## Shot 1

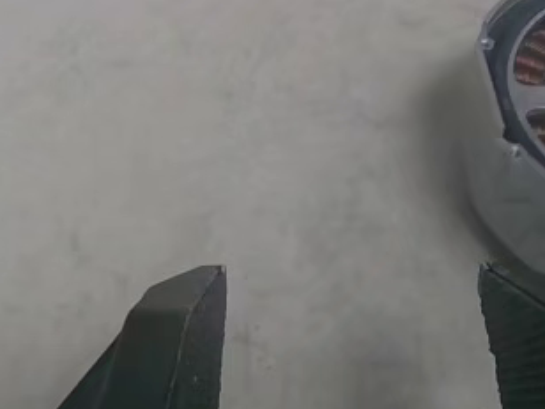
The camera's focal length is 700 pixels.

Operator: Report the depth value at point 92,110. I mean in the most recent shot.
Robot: 7.1 in
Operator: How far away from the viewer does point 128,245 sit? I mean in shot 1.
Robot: 5.9 in
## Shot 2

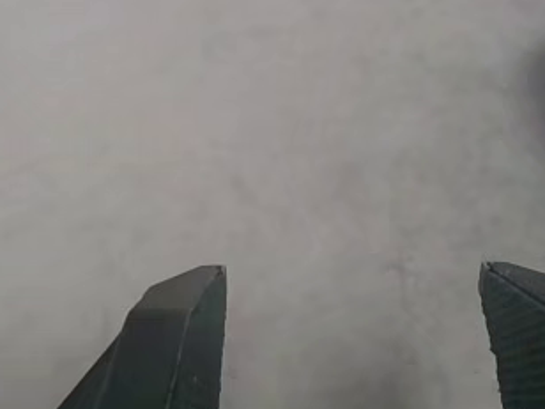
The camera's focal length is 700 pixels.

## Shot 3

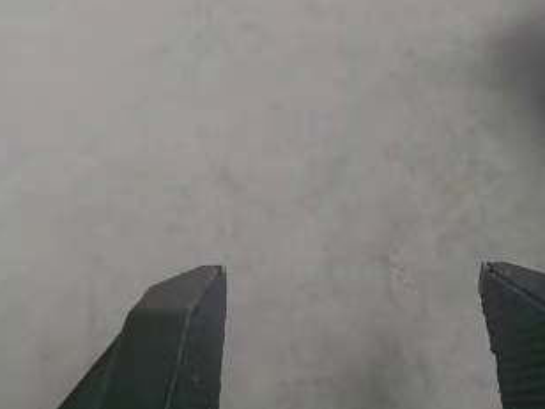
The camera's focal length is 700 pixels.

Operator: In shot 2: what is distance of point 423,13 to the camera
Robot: 7.6 in
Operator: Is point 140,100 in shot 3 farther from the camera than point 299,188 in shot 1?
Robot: Yes
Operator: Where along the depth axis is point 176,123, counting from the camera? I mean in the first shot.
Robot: 6.9 in
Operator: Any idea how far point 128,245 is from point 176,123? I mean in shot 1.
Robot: 1.6 in
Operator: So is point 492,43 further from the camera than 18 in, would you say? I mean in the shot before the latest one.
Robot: No
